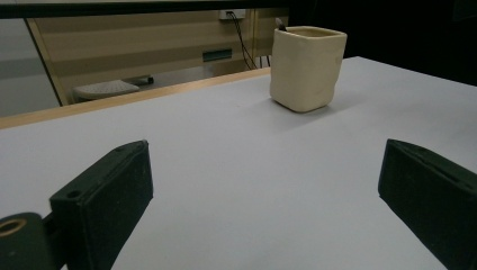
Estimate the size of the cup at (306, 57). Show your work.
True size: about 13.4 cm
Opposite edges: (299, 112), (311, 27)
Size in pixels = sqrt((311 - 299)^2 + (112 - 27)^2) = 86 px
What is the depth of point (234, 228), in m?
0.191
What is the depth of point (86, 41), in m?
1.154
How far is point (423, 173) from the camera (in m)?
0.074
